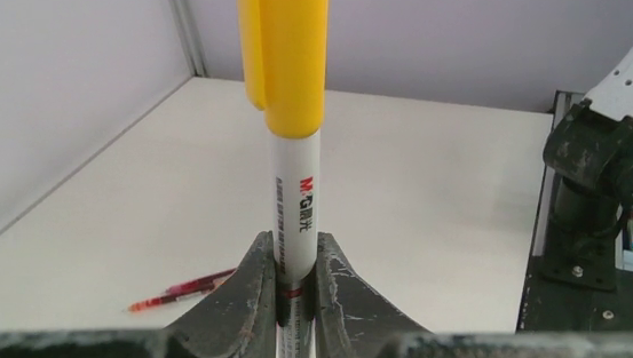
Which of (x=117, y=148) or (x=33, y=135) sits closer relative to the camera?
(x=33, y=135)

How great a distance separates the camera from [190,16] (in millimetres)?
1027

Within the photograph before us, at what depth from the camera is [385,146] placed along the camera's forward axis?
0.77 metres

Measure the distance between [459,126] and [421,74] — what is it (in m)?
0.16

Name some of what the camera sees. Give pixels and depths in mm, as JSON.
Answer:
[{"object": "yellow cap", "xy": [284, 13], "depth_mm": 71}, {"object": "red pen", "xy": [180, 289], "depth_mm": 581}, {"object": "white-barrelled pen", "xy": [295, 196], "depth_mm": 99}]

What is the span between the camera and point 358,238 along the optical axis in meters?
0.62

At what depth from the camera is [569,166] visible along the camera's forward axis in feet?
1.66

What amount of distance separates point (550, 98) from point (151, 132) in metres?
0.70

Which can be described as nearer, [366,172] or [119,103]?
[366,172]

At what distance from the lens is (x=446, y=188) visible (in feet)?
2.21

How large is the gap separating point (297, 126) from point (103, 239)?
668 millimetres

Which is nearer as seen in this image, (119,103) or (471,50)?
(471,50)

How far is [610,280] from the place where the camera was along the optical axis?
516 millimetres

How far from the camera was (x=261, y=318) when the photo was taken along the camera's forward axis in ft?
0.28

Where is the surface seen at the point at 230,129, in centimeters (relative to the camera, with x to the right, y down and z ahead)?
(-15.2, -8.7, 86.8)

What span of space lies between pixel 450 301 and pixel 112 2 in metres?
0.76

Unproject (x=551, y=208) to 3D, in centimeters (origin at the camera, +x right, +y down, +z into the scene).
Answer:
(28.5, 3.6, 60.4)

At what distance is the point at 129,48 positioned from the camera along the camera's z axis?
0.93 meters
